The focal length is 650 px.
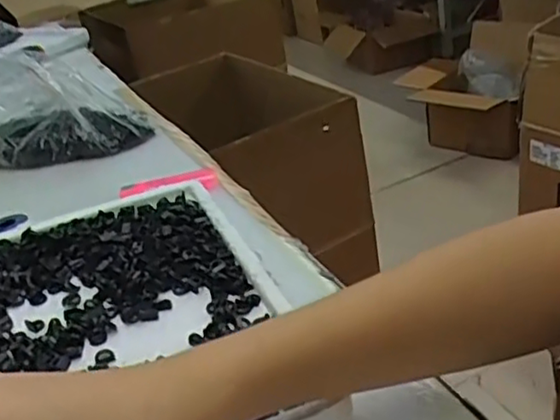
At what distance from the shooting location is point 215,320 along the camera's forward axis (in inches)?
14.05

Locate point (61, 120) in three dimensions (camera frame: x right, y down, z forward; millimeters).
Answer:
(-217, -89, 662)

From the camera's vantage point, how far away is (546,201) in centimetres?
132.4

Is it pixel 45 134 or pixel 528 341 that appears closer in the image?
pixel 528 341

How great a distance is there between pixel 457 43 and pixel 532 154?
59.70 inches

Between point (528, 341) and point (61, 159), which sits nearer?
point (528, 341)

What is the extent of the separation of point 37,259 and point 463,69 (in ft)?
6.34

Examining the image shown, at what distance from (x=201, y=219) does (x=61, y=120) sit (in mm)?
277

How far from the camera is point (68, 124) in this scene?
0.65 metres

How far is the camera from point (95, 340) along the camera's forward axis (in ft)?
1.19

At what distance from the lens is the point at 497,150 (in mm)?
1908

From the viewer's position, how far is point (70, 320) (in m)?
0.37

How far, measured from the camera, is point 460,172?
74.20 inches

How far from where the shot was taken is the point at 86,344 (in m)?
0.36

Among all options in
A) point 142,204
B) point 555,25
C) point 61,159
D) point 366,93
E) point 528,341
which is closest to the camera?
point 528,341

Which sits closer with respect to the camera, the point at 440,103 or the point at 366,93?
the point at 440,103

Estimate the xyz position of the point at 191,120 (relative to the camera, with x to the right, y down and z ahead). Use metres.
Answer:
(-0.168, -0.170, 1.257)

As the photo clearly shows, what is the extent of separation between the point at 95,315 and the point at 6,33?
917 millimetres

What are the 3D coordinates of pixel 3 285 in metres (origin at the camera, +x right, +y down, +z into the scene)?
(-0.172, 0.047, 0.417)

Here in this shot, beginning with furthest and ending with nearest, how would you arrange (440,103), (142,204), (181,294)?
(440,103)
(142,204)
(181,294)

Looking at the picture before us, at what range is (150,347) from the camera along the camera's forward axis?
350 millimetres

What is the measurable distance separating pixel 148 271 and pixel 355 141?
0.57 metres

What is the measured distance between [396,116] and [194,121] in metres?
1.07
